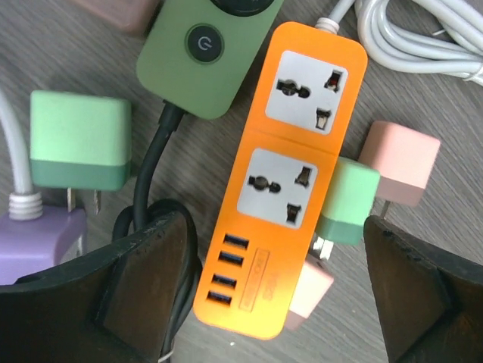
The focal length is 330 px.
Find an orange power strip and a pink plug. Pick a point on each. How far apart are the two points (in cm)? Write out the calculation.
Orange power strip: at (291, 143), depth ≈ 15.6 cm
Pink plug: at (400, 162), depth ≈ 19.3 cm
Offset in the image plane ≈ 6.6 cm
Depth offset = 19.3 - 15.6 = 3.7 cm
Straight-line distance = √(offset in the image plane² + depth offset²) = √(6.6² + 3.7²) = 7.6 cm
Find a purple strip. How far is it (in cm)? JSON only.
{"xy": [19, 250], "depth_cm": 14.2}
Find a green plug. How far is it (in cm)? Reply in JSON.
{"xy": [347, 198], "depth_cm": 17.6}
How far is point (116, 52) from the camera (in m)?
0.17
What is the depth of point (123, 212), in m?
0.19
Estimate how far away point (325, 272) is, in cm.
20.4
